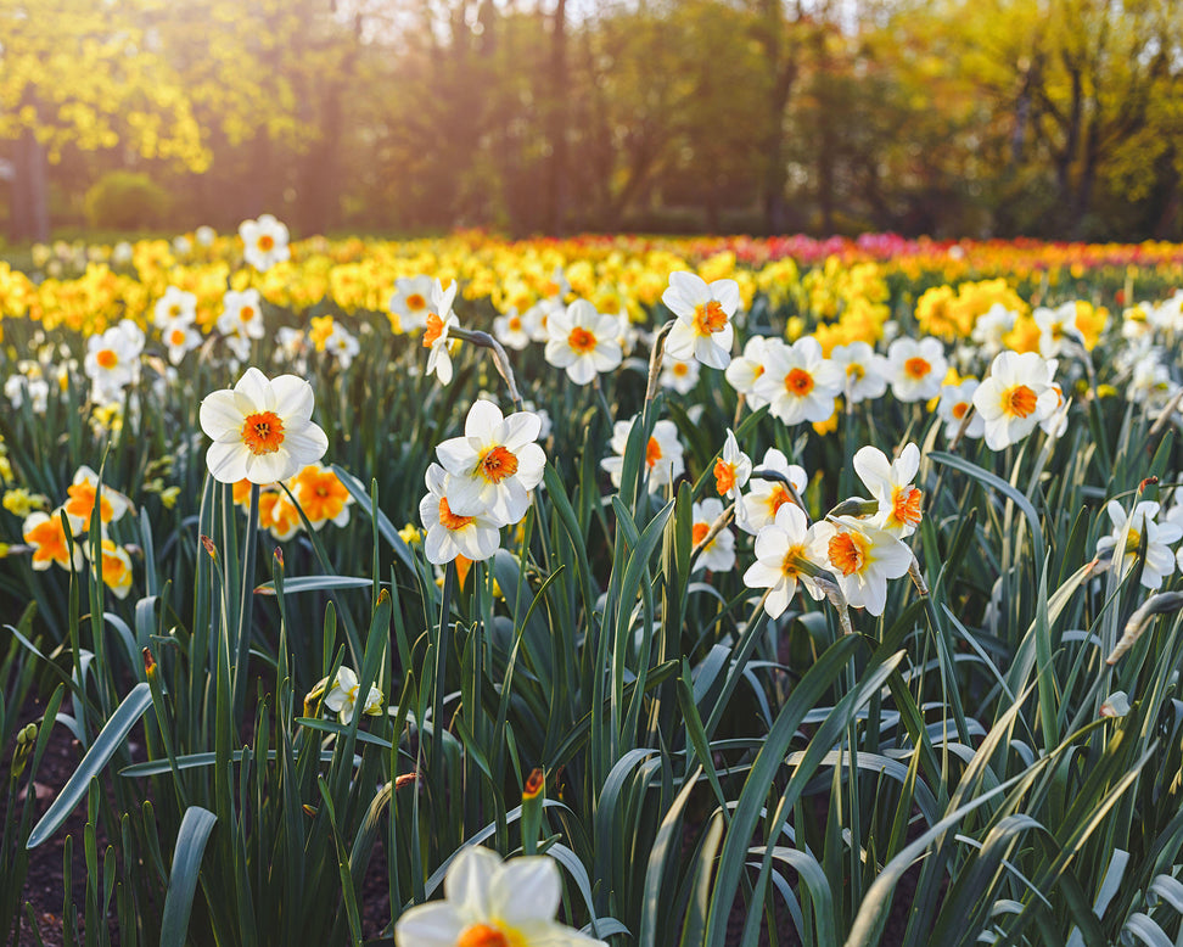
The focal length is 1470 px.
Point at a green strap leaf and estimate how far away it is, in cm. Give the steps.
Position in the image: (93, 762)
Edge pixels: (32, 847), (147, 685)
Size in the image = √((147 - 32)² + (847 - 685)²) = 199 px
Physical size ≈ 13.8 cm
Depth = focal length · physical size / size in the image = 1470 · 13.8 / 199 = 101.9 cm
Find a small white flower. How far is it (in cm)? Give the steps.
Position in the image: (261, 429)
Edge pixels: (213, 440), (310, 418)
Size in the image = √((310 - 213)² + (440 - 418)²) = 99 px
Physical size ≈ 6.9 cm
Depth = focal length · physical size / size in the image = 1470 · 6.9 / 99 = 102.5 cm
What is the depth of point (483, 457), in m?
0.99
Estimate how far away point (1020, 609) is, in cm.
127.8
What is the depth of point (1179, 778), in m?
1.03
